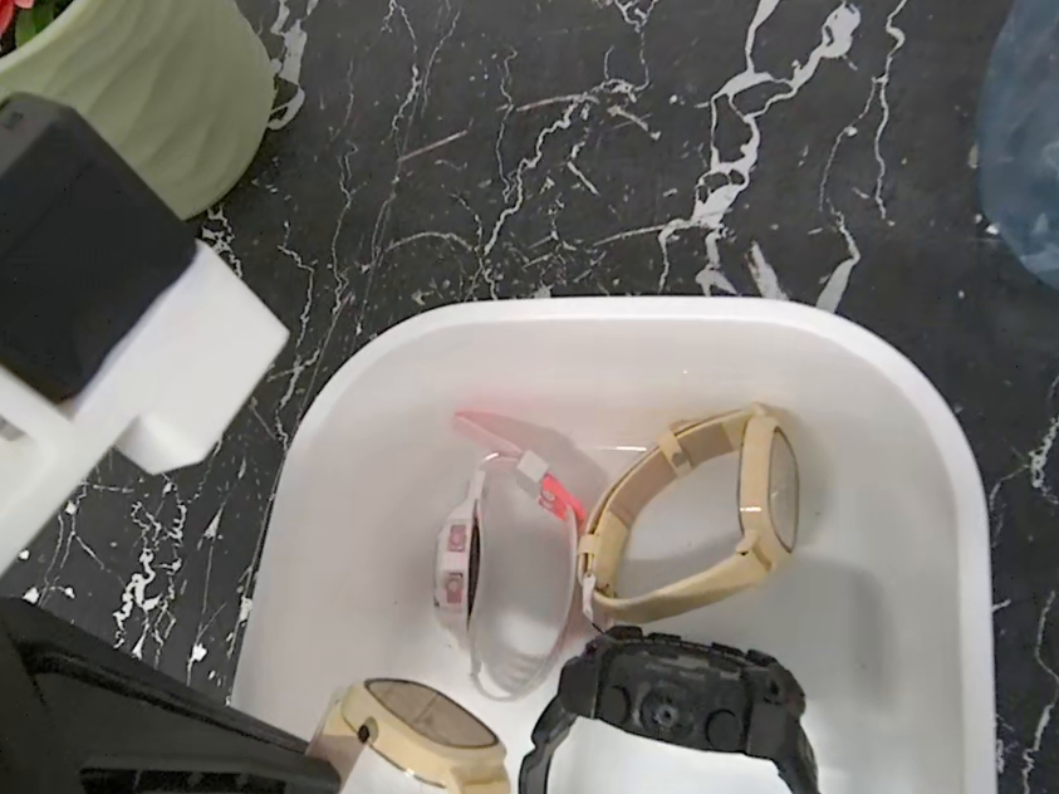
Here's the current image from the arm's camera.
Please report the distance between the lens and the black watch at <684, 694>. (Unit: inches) Its depth is about 7.8 inches.
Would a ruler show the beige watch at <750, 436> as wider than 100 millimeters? No.
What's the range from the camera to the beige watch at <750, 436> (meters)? Roughly 0.225 meters from the viewpoint.
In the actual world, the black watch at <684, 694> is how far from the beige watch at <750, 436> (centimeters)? Best guess: 6.7 centimeters.
